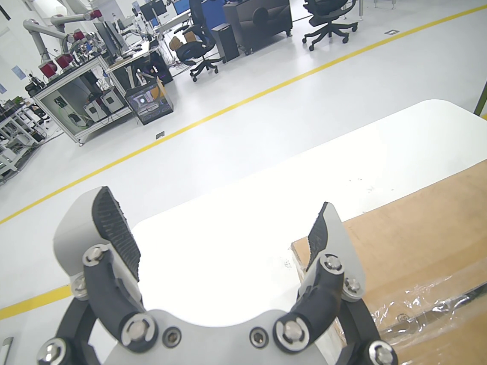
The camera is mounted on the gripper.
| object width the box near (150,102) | 0.499 meters |
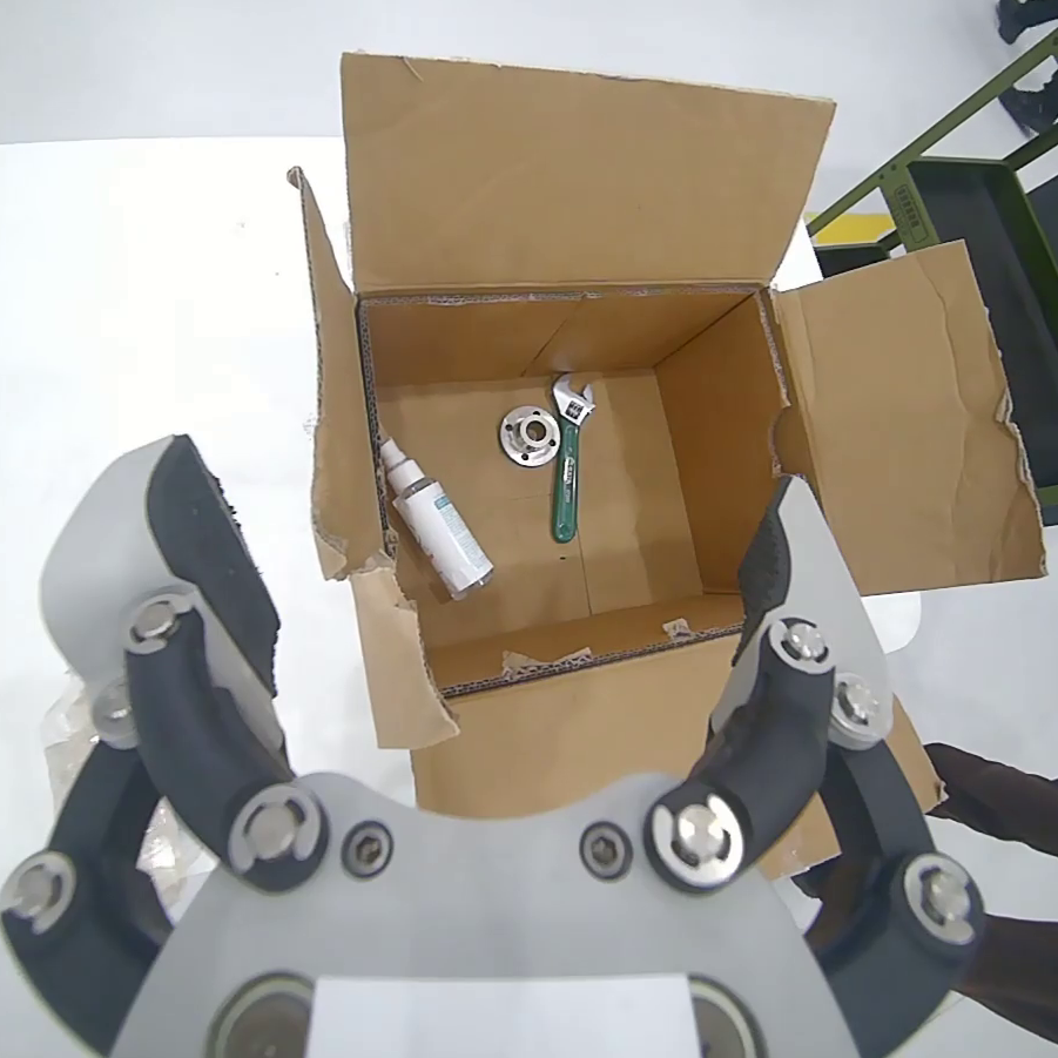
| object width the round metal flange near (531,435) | 0.046 meters |
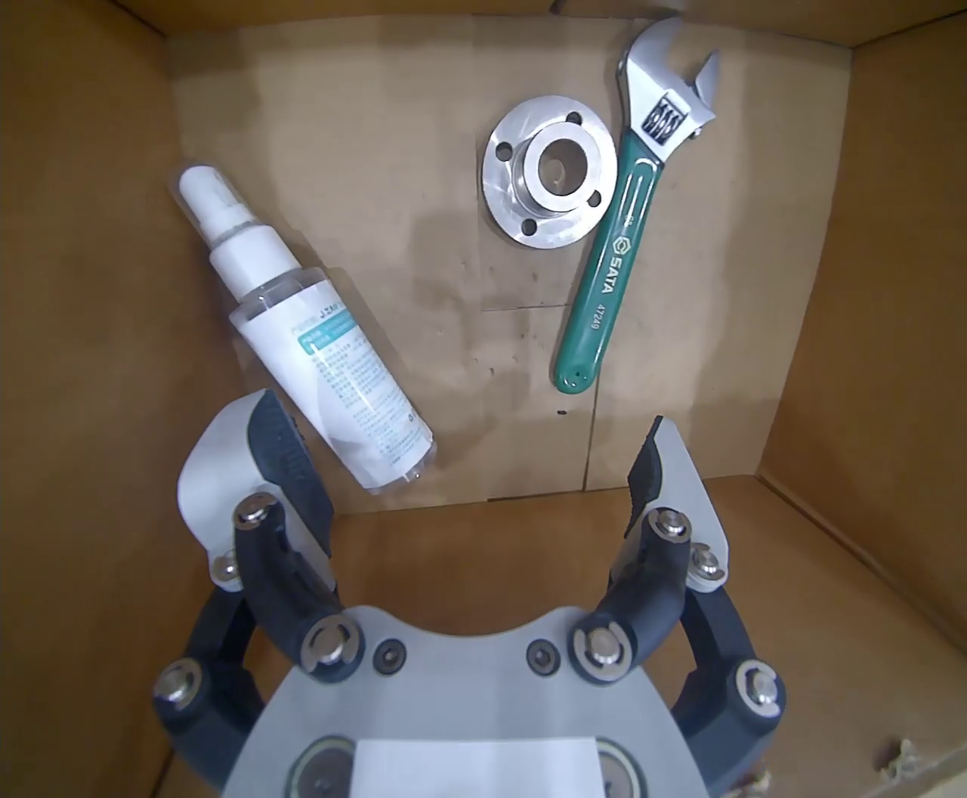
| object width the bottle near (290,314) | 0.035 meters |
